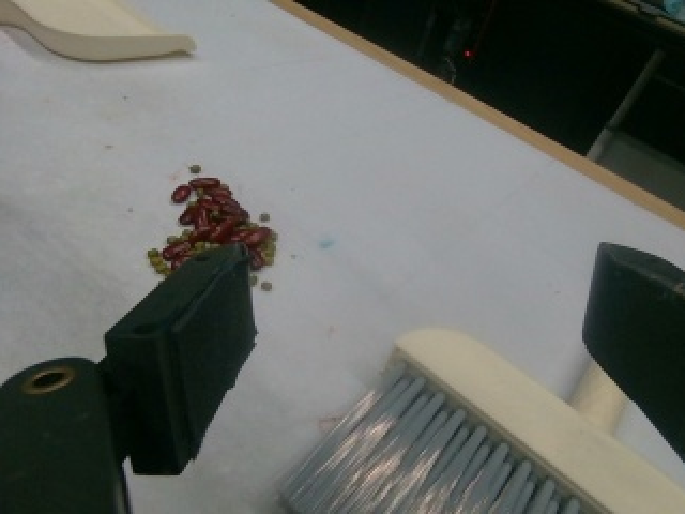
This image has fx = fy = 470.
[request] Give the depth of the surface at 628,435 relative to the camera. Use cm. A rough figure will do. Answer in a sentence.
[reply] From where the picture was taken, the surface at 628,435 is about 20 centimeters away.
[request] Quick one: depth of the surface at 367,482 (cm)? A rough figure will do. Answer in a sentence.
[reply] The range from the camera to the surface at 367,482 is 16 centimeters.
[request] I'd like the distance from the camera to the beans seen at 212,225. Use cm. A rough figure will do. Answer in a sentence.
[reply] The z-distance from the camera to the beans seen at 212,225 is 24 centimeters.
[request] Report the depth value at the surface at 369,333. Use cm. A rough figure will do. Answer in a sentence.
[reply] The surface at 369,333 has a depth from the camera of 22 centimeters.
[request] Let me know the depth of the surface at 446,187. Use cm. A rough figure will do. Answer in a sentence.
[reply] In this image, the depth of the surface at 446,187 is roughly 33 centimeters.
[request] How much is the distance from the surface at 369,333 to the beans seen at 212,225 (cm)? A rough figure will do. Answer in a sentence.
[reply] The vector from the surface at 369,333 to the beans seen at 212,225 has a length of 10 centimeters.
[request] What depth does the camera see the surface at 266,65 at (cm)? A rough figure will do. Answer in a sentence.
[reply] In this image, the depth of the surface at 266,65 is roughly 42 centimeters.
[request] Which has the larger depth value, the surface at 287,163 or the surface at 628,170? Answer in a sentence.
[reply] Of the surface at 287,163 and the surface at 628,170, the more distant from the viewpoint is the surface at 628,170.
